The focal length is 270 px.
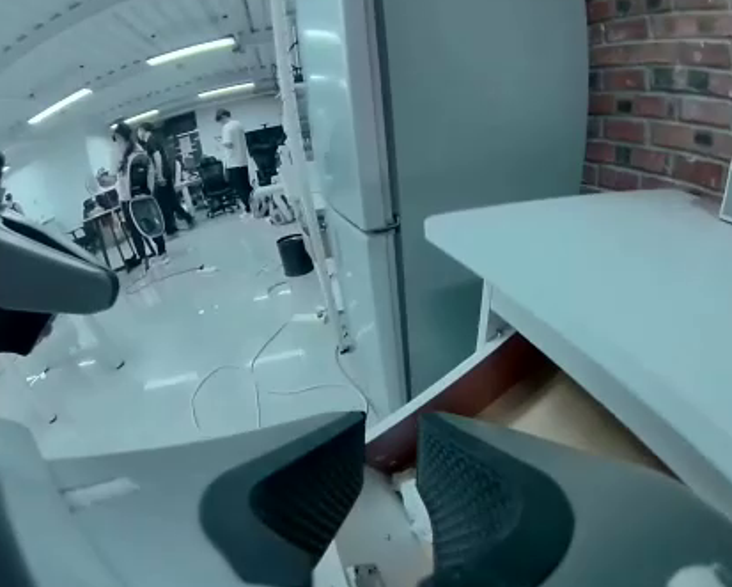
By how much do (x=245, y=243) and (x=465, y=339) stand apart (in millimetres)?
2636

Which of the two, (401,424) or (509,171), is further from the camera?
(509,171)

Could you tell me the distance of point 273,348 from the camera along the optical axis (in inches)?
48.95

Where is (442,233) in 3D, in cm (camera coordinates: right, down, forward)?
(5.9, -4.7, 19.9)

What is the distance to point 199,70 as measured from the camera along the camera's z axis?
11.159ft

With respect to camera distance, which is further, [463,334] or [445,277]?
[463,334]

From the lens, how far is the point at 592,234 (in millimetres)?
169

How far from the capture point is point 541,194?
46.1 centimetres

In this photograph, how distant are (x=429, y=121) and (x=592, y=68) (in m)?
0.508

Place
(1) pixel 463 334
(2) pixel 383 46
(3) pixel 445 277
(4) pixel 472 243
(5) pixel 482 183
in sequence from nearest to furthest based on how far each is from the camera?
(4) pixel 472 243 < (2) pixel 383 46 < (5) pixel 482 183 < (3) pixel 445 277 < (1) pixel 463 334

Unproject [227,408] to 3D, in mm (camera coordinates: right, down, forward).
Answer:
(-551, 454, 970)

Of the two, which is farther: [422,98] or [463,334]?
[463,334]

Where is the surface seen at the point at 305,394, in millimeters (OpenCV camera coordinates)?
(-235, 388, 996)

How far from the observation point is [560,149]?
0.425m

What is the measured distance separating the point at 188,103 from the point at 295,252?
14.206 ft

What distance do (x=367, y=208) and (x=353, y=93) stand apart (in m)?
0.153

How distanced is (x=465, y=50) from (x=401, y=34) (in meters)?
0.105

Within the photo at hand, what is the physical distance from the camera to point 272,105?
162.94 inches

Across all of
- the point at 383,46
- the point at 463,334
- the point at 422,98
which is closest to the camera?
the point at 383,46

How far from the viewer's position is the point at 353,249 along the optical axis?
478 millimetres

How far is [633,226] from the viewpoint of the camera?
17.5cm

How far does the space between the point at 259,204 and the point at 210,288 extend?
2134mm

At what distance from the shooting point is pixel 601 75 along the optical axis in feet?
1.186
